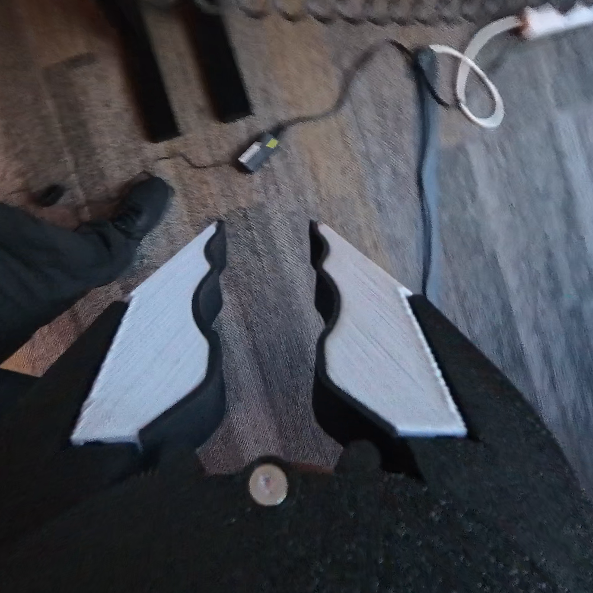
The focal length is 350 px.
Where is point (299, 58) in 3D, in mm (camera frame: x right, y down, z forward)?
(5, -622, 845)

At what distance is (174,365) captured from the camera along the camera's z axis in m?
0.075

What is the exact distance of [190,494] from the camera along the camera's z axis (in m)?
0.053

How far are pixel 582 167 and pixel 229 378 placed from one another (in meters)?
1.080

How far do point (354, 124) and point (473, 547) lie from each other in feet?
3.183

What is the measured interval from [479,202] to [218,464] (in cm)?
99.1

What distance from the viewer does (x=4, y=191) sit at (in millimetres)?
841

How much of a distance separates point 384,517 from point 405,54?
1.078 m

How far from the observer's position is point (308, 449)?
1.000 meters

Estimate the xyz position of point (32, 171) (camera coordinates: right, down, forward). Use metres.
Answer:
(-0.700, -0.333, 0.839)

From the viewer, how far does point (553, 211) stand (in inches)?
37.33

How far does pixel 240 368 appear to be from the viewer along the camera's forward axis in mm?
957

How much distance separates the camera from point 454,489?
0.060 meters

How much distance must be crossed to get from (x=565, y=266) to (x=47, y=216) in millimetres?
1379

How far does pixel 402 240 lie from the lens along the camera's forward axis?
0.935m

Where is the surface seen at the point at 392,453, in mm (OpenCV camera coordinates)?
(17, 28, 69)

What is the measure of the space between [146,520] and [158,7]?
3.719 ft

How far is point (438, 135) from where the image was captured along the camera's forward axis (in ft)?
2.949
